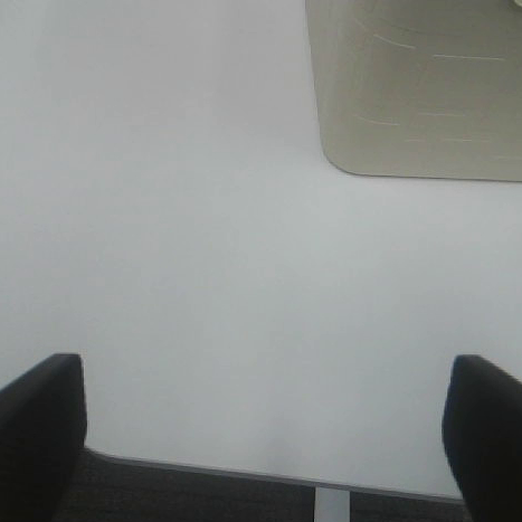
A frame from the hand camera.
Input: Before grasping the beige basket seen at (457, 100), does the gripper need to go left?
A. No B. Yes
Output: A
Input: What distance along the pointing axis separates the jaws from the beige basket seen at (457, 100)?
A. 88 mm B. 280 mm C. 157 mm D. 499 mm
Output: B
